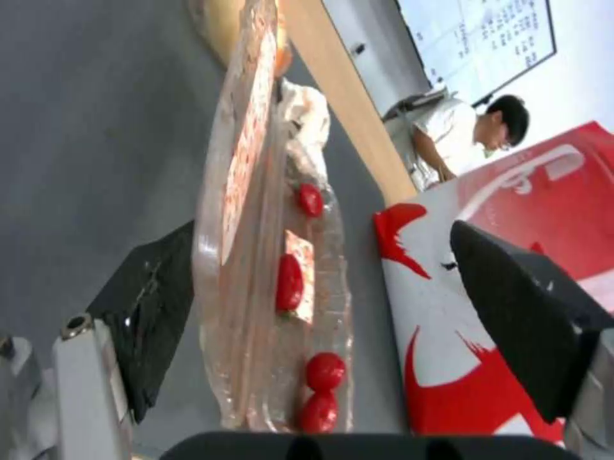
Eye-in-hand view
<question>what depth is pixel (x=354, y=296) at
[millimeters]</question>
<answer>360 millimeters</answer>
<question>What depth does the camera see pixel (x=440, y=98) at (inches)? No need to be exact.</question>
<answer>82 inches</answer>
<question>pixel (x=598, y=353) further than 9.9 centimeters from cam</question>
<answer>Nope</answer>
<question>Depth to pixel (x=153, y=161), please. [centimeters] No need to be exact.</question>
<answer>19 centimeters</answer>
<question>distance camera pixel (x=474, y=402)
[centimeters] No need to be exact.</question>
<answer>32 centimeters</answer>
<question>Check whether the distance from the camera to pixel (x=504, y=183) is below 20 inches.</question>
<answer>Yep</answer>
